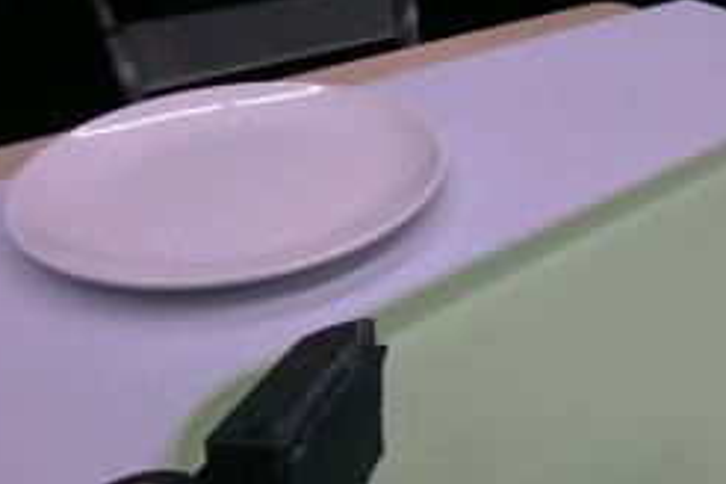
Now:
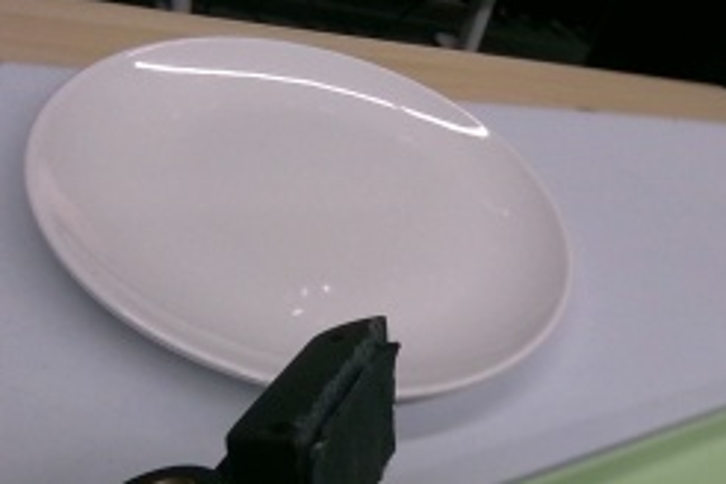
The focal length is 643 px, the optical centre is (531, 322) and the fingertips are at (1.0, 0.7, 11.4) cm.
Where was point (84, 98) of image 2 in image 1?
[42, 168]
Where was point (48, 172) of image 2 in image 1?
[27, 218]
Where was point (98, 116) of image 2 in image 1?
[58, 176]
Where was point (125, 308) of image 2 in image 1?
[124, 276]
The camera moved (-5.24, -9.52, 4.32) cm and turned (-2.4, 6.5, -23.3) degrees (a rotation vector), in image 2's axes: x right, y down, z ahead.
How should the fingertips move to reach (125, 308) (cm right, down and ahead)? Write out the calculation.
In image 1: (124, 276)
Lens distortion: small
Corrected for the turn = (124, 276) rotated by (2.4, -6.5, 23.3) degrees = (75, 57)
Disparity in y = 57 - 308 = -251 px
Pixels from centre = 57 - 322 = -265 px
Depth = (focal length * move down - pixels from centre * move ahead) / disparity = (643 * (-9.52) - (-265) * 4.32) / (-251) = (-6121.36 - (-1144.8)) / (-251) = -4976.56 / (-251) = 19.8 cm
Right of the camera = (x - centre x) * depth / focal length = (125 - 531) * 19.8 / 643 = -12.5 cm
Down from the camera = (y - centre y) * depth / focal length = (308 - 322) * 19.8 / 643 = -0.4 cm
Offset = (right, down, depth) - fingertips = (-12.5, -0.4, 19.8) - (1.0, 0.7, 11.4) = (-13.5, -1.1, 8.4) cm
Between the fingers? no
